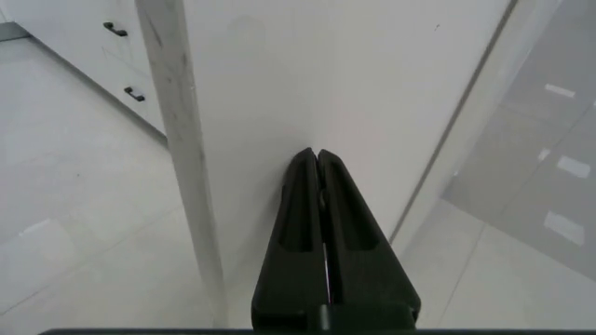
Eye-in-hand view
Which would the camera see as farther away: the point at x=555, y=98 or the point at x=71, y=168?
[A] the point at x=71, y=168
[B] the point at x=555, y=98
[A]
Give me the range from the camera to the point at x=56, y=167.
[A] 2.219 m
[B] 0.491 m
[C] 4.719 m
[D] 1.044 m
[D]
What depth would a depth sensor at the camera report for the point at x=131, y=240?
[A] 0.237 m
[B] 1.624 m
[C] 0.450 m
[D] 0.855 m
[D]
